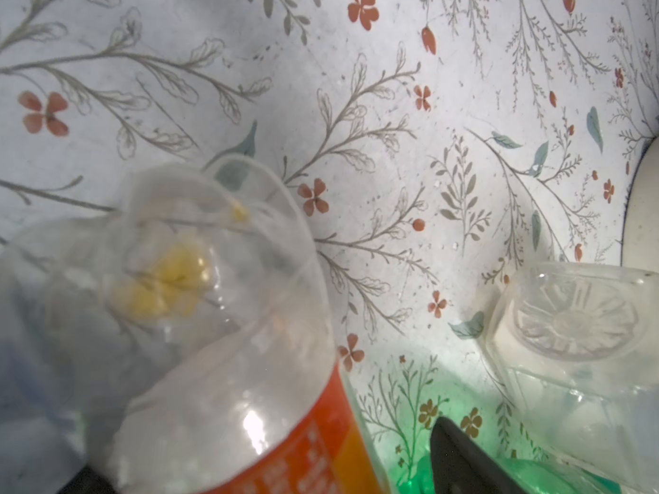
From where the camera is, is the spot at pixel (x=347, y=160) the more distant one compared to the spot at pixel (x=566, y=180)? Return a boolean.
Answer: false
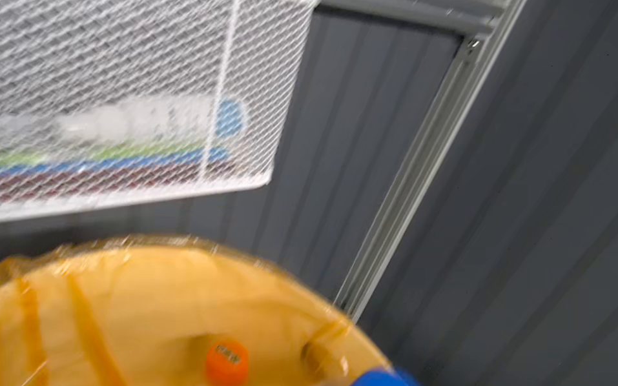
From where the camera is, is the spot at pixel (x=123, y=301) the more distant one compared to the spot at pixel (x=470, y=340)? Return a boolean.
Answer: false
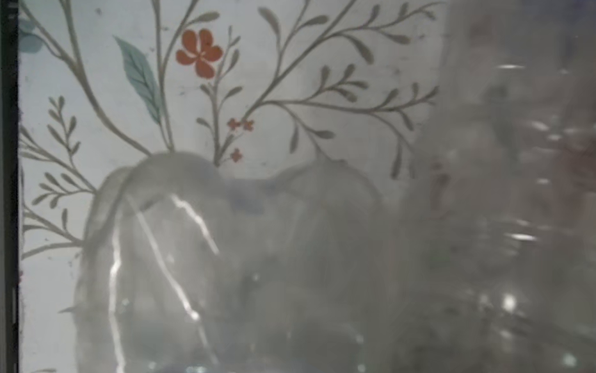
From where the camera is, is the spot at pixel (x=384, y=100) the more distant one compared to the spot at pixel (x=475, y=194)? Return a boolean.
Answer: true
